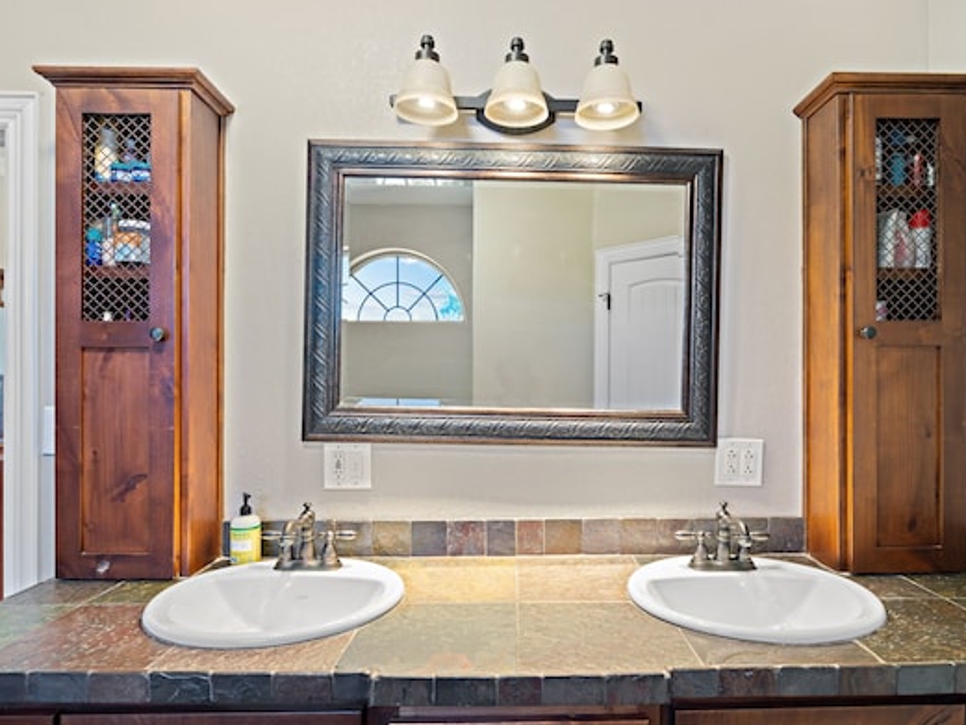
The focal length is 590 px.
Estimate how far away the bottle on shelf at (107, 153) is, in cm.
137.9
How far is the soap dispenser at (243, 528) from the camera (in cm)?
146.5
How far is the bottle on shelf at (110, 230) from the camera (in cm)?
138.3
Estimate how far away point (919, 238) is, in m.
1.426
